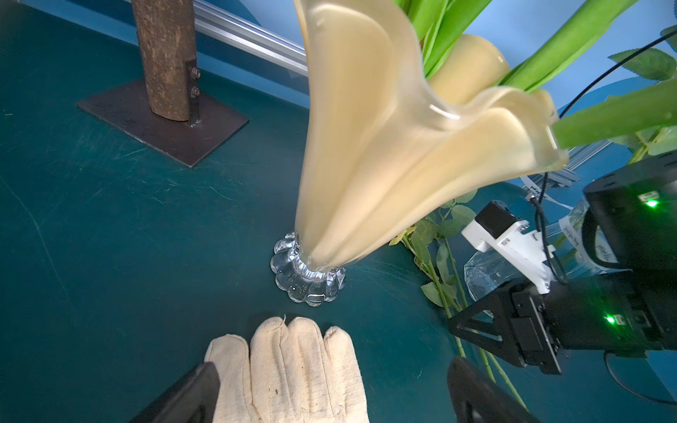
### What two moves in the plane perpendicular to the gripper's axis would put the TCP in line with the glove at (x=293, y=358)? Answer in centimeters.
Left: 3.5 cm; down: 10.1 cm.

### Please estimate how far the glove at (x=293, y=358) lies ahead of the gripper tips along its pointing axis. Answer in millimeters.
73 mm.

